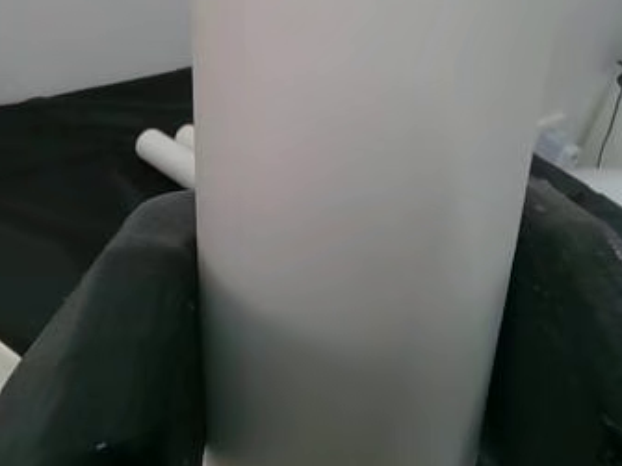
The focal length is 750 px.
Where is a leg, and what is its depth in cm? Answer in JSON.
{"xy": [349, 142], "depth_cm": 6.2}
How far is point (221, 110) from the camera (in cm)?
6.6
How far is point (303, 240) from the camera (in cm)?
6.4
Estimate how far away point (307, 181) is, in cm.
6.3
